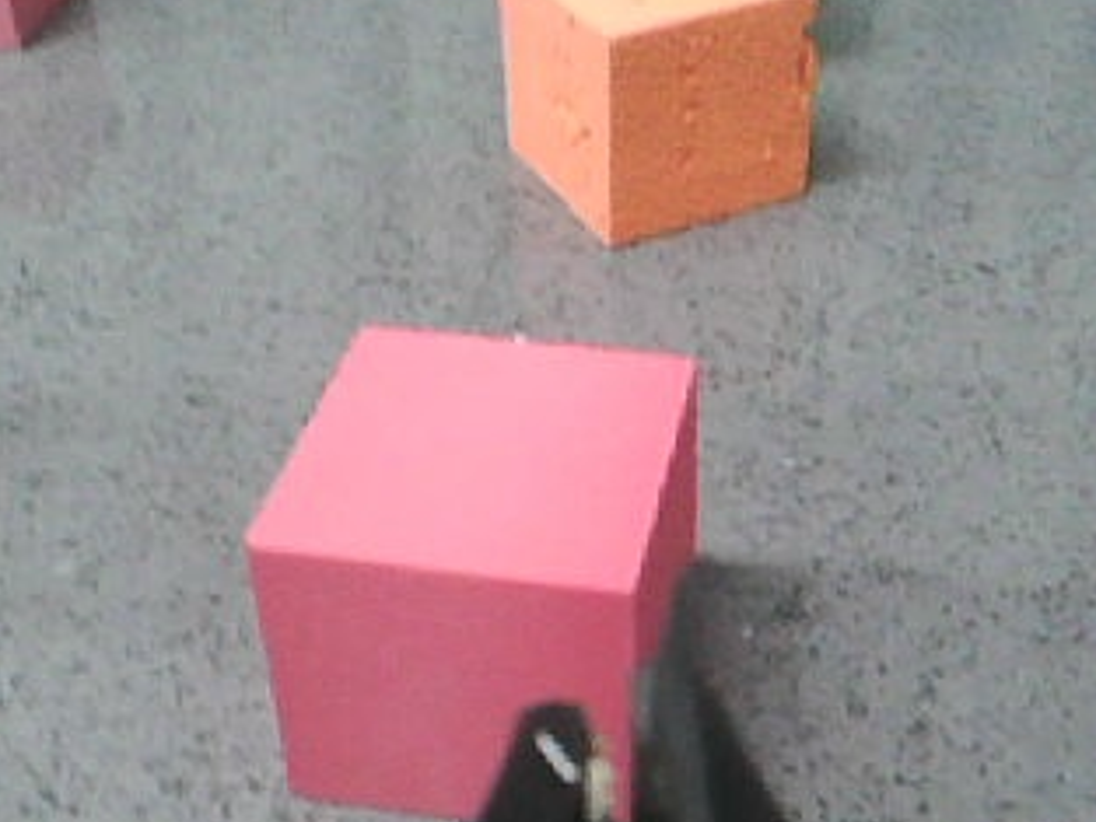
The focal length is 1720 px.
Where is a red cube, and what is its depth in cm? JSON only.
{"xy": [474, 529], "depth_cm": 26.7}
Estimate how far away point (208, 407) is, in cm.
39.3
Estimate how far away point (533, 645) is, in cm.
26.5
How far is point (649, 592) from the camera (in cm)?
27.0
